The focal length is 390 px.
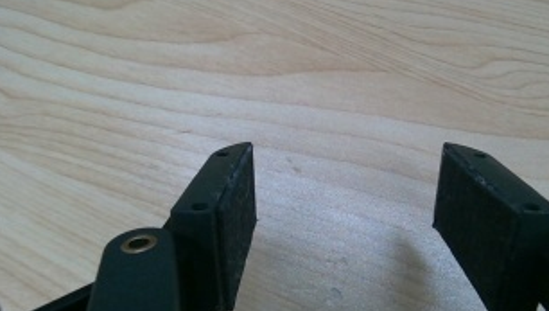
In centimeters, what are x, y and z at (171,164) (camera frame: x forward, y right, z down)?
(13.2, -3.3, 0.3)

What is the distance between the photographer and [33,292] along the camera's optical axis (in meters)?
0.114

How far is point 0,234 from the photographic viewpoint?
0.123 metres

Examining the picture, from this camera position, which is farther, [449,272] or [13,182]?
[13,182]

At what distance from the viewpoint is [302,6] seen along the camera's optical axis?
170 millimetres

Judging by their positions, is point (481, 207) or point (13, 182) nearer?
point (481, 207)

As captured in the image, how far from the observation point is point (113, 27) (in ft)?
0.547

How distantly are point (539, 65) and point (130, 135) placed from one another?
15.8 centimetres

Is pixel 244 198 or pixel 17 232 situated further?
pixel 17 232

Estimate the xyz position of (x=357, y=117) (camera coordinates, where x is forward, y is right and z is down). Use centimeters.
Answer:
(13.8, 3.0, -1.3)

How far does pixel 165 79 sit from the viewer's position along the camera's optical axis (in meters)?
0.151

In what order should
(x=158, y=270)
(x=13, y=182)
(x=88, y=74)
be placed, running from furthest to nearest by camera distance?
(x=88, y=74), (x=13, y=182), (x=158, y=270)

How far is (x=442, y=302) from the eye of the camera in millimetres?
104

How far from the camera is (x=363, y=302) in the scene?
0.345ft

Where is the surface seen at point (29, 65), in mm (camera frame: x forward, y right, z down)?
(158, -92, -34)

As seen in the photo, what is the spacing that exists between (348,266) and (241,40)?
0.099m

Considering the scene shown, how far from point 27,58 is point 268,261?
4.88 inches

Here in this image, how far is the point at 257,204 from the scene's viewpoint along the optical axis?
0.402 ft

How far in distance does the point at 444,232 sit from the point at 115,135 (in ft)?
0.362

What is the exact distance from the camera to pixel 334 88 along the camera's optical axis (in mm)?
145

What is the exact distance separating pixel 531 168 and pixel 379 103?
0.057 metres

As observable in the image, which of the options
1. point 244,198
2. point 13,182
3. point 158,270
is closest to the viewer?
point 158,270

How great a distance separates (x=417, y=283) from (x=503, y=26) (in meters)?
0.121
